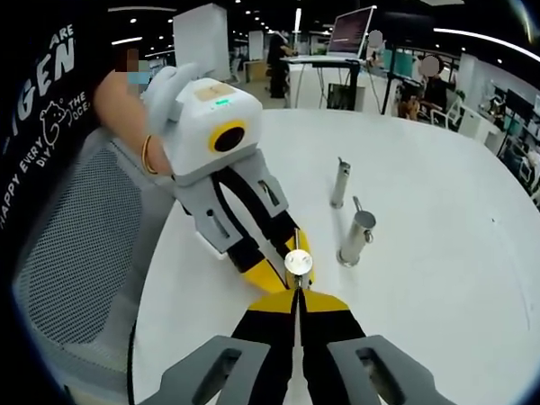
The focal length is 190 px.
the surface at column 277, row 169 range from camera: 0.303 m.
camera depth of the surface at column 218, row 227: 0.139 m.
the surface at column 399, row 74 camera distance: 1.117 m.
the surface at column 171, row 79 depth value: 0.092 m.
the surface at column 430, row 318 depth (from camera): 0.115 m.
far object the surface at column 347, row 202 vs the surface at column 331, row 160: The surface at column 331, row 160.
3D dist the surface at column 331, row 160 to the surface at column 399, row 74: 1.686 m.
